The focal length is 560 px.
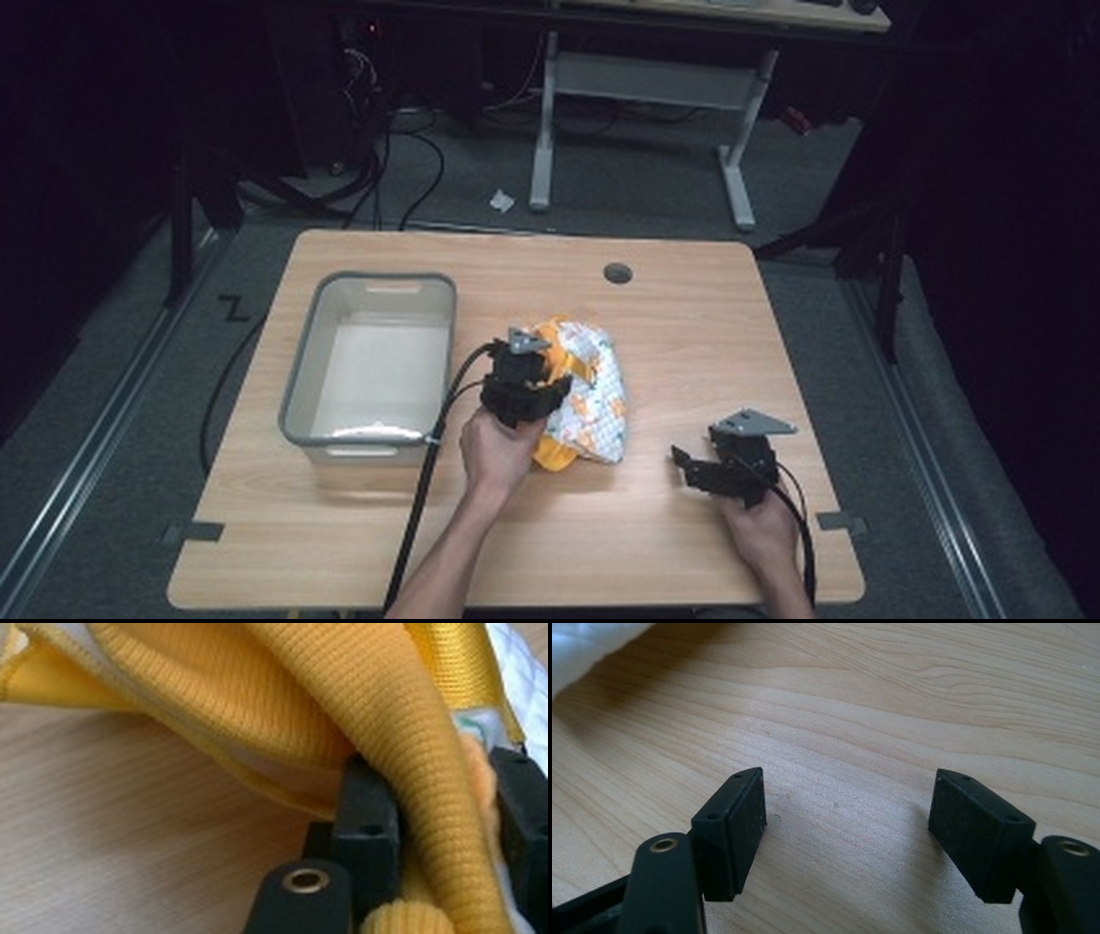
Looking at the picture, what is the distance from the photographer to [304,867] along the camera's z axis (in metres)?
0.075

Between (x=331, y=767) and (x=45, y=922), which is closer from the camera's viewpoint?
(x=331, y=767)

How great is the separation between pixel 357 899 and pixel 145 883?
0.380 feet

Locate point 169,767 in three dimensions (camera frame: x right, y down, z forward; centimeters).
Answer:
(-3.5, -0.4, 20.3)

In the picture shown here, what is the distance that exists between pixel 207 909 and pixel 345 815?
107 millimetres

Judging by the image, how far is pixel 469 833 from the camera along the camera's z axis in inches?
3.06

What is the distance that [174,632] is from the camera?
0.337 ft

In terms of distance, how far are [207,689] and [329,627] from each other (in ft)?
0.080

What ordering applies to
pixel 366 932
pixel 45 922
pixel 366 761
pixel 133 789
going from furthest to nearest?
pixel 133 789 → pixel 45 922 → pixel 366 761 → pixel 366 932

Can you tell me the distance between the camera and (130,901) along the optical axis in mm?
179

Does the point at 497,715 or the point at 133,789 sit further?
the point at 133,789

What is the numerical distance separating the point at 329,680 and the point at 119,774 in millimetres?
125

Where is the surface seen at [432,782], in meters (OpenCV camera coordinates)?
(0.024, 0.001, 0.082)

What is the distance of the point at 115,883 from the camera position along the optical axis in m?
0.181

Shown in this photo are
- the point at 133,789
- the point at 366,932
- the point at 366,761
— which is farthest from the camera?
the point at 133,789

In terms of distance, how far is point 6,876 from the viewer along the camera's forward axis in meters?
0.181

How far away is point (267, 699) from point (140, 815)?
0.102 m

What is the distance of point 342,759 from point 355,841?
3.2cm

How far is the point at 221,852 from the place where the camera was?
0.189 metres

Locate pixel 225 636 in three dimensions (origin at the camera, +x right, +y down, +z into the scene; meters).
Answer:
(-0.008, -0.026, 0.104)

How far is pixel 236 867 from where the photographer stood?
0.186m

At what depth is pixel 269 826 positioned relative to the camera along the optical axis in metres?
0.194
